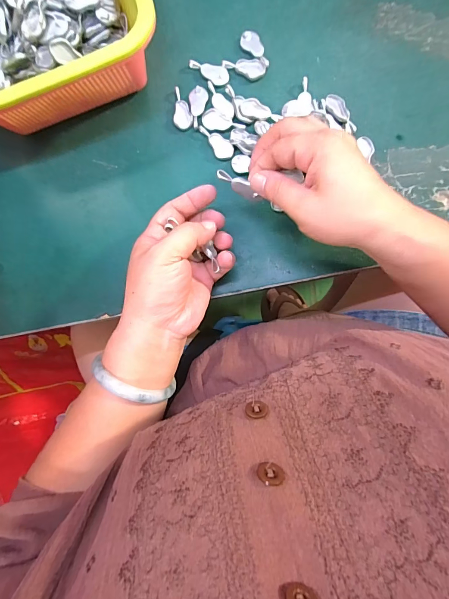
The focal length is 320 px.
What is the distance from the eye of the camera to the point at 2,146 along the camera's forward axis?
13.26 inches

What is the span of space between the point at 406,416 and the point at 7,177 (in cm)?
39.9

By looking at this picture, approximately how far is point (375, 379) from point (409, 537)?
0.230 ft

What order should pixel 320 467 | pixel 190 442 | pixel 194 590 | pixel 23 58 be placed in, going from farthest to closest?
1. pixel 23 58
2. pixel 190 442
3. pixel 320 467
4. pixel 194 590

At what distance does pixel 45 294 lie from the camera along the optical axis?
1.040 feet

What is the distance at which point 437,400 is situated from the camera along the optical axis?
15.2 centimetres

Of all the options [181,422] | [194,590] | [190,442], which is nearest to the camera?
[194,590]

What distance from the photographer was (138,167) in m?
0.320

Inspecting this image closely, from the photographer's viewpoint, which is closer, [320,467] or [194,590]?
[194,590]

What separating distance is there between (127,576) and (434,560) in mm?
120

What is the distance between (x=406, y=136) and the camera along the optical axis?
297 mm

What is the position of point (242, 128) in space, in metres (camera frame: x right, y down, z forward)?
(0.017, -0.163, 0.306)

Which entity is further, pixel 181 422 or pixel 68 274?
pixel 68 274

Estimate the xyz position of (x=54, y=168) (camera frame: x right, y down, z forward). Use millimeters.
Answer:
(-172, -132, 326)

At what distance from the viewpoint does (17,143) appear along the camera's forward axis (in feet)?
1.101

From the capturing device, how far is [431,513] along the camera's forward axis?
5.00 inches

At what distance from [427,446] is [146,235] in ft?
0.737

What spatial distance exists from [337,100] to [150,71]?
0.609 ft

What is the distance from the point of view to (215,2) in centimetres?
32.4

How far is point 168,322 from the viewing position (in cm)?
23.9

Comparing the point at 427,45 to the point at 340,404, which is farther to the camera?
the point at 427,45

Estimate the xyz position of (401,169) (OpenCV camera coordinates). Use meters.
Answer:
(0.162, -0.119, 0.294)

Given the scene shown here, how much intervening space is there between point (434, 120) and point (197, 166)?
22.3 cm
